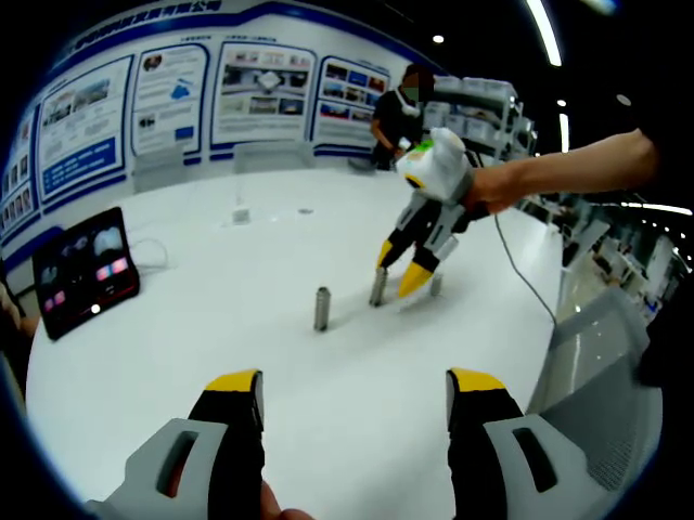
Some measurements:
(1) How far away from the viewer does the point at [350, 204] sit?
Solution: approximately 0.669 metres
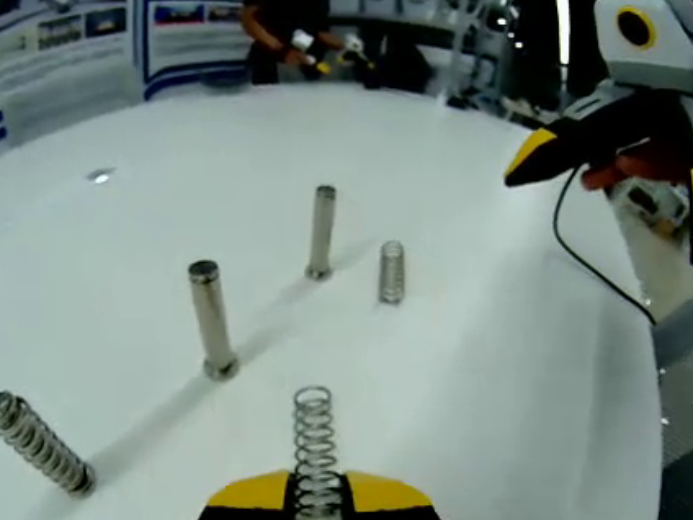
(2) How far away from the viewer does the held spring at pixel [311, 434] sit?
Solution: approximately 0.126 metres
